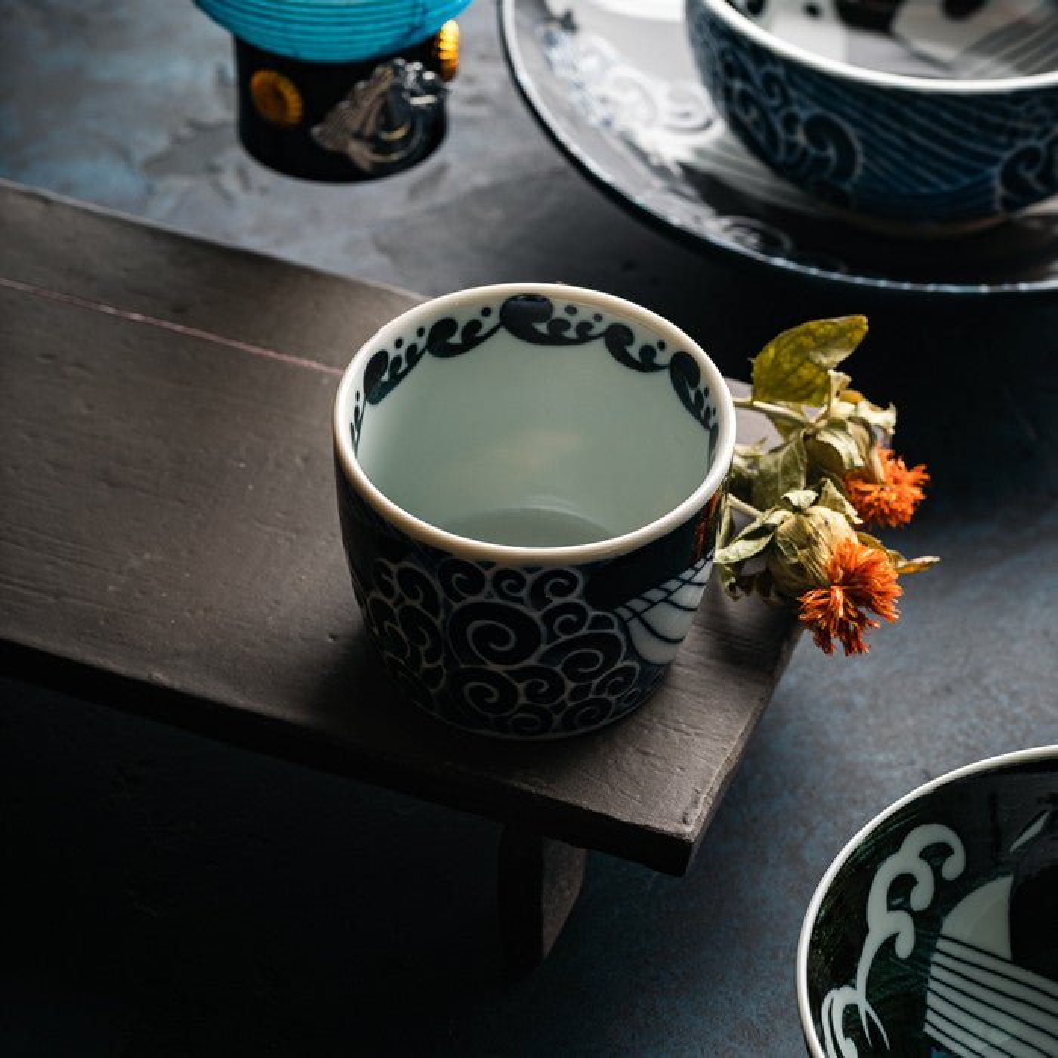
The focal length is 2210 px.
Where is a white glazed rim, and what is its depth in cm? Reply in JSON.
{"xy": [535, 552], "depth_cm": 42.6}
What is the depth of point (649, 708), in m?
0.48
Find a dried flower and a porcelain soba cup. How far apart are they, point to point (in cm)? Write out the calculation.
Dried flower: at (818, 491), depth: about 48.8 cm
Porcelain soba cup: at (529, 501), depth: about 50.8 cm
Difference in the image plane: about 6.4 cm
Depth difference = 50.8 - 48.8 = 2.0 cm
Distance = sqrt(difference in the image plane^2 + depth difference^2) = sqrt(6.4^2 + 2.0^2) = 6.7 cm
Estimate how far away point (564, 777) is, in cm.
46.6
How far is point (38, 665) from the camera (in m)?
0.49
